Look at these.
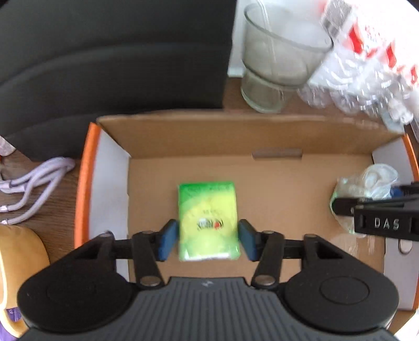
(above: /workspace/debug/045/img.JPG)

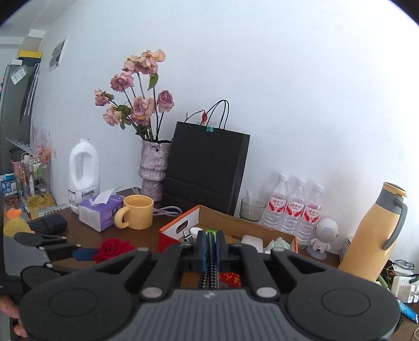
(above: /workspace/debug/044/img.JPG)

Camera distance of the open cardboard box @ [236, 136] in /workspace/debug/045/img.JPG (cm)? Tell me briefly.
16.1 cm, roughly.
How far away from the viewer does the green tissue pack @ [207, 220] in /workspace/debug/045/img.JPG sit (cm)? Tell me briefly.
Roughly 15.9 cm from the viewpoint.
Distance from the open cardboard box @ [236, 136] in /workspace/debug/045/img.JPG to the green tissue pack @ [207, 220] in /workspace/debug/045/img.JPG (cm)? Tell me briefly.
Estimated: 7.3 cm.
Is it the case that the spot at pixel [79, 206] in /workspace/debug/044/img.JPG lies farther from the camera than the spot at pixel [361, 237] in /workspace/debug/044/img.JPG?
Yes
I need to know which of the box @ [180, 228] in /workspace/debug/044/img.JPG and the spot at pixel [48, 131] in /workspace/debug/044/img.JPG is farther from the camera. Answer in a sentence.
The spot at pixel [48, 131] in /workspace/debug/044/img.JPG, it's more distant.
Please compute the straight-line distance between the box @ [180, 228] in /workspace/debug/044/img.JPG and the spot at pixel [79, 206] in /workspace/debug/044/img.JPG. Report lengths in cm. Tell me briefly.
Just about 32.2 cm.
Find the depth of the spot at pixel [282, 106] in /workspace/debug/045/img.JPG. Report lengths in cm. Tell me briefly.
About 21.0 cm.
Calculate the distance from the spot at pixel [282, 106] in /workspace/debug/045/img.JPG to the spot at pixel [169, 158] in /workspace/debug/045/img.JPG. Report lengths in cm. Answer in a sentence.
It's about 14.4 cm.
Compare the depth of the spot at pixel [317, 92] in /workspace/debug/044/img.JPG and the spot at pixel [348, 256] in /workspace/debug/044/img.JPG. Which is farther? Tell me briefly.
The spot at pixel [317, 92] in /workspace/debug/044/img.JPG, by depth.
